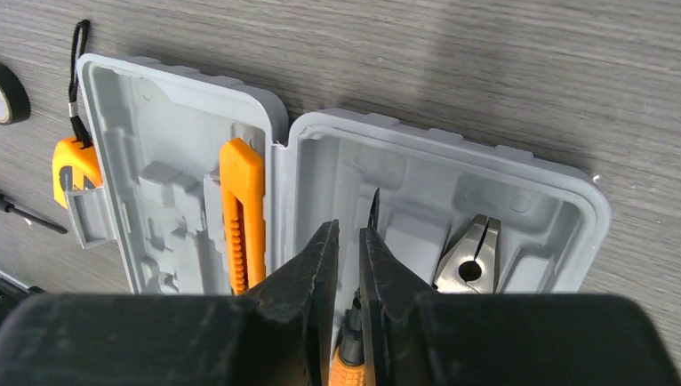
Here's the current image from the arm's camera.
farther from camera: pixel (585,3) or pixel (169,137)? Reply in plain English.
Pixel (169,137) is more distant.

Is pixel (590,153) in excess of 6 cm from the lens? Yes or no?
yes

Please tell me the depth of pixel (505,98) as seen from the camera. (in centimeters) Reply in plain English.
The depth is 13.9 cm.

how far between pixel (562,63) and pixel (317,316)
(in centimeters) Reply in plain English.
Looks like 11.6 cm.

